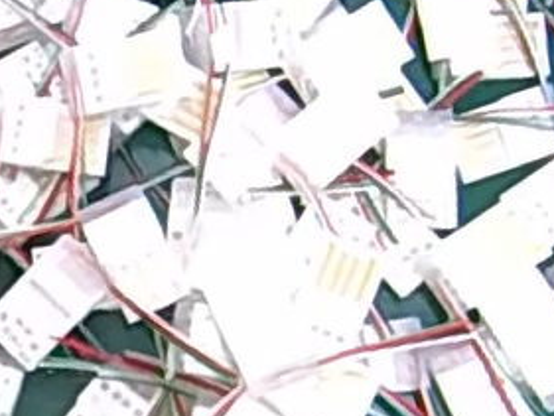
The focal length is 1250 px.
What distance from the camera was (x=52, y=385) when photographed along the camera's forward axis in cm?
19.6

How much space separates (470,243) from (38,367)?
7.1 centimetres

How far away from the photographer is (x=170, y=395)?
194 mm

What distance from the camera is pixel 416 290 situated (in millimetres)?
204

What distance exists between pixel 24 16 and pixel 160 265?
0.159ft

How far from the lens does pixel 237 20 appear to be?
20.8cm

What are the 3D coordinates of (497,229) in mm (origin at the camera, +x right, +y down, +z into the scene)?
(35, 4, 204)

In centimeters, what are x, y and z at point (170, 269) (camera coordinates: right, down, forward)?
(-1.7, 1.0, 19.9)

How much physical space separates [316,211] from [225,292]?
0.019 meters

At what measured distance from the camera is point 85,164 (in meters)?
0.202

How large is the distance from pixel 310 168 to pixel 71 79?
41 millimetres

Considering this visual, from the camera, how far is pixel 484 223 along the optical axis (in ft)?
0.669

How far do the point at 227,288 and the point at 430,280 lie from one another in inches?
1.28

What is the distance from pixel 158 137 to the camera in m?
0.213

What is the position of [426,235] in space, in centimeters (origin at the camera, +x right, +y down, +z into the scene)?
(2.4, 0.4, 20.3)

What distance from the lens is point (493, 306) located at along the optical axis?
201mm

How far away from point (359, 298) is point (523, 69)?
0.051 metres

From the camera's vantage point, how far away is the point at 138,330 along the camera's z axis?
19.9 centimetres
